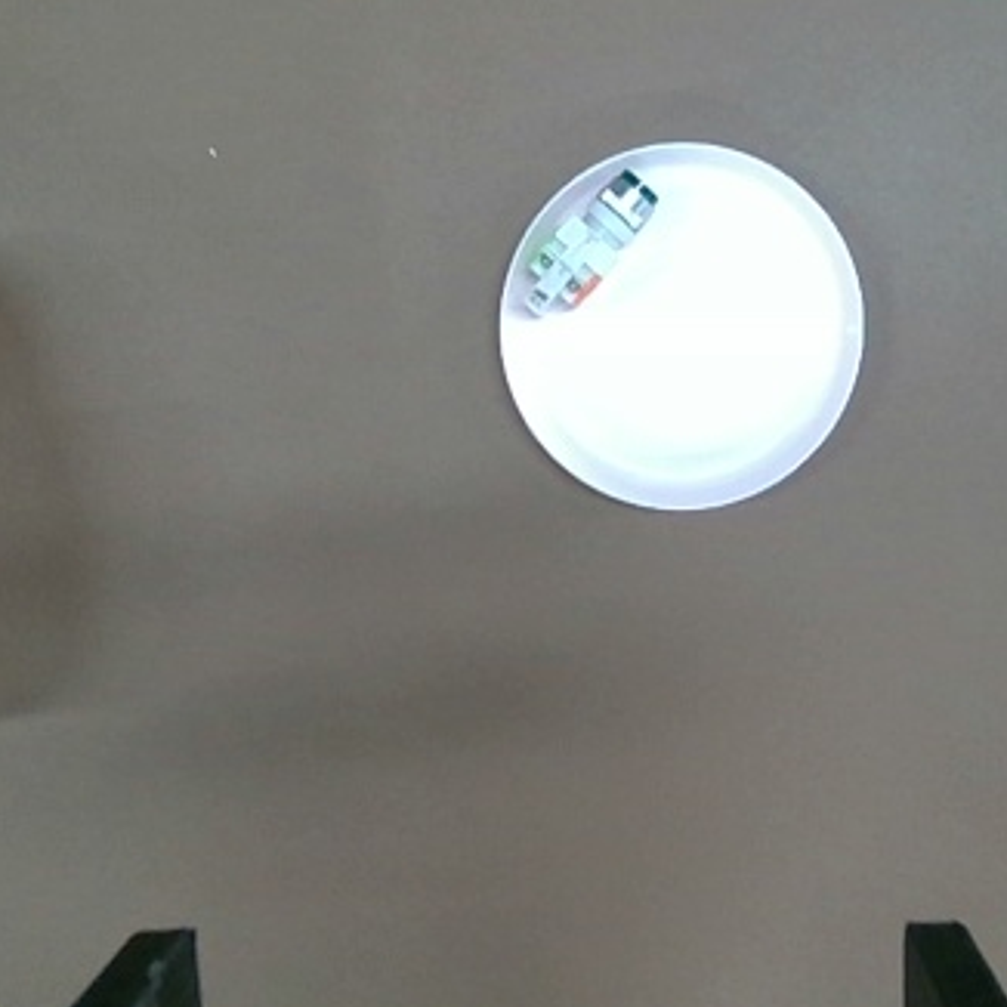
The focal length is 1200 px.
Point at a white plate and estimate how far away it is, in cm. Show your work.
Location: (702, 372)
Edge pixels: (681, 143), (681, 508)
Size in pixels = 508 - 143 = 365 px
Actual size: about 18.4 cm
Distance from the camera = focal length * actual size / size in pixels = 1200 * 18.4 / 365 = 60.5 cm
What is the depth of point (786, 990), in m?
0.680
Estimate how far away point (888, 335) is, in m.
0.622
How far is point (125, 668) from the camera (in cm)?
65.8
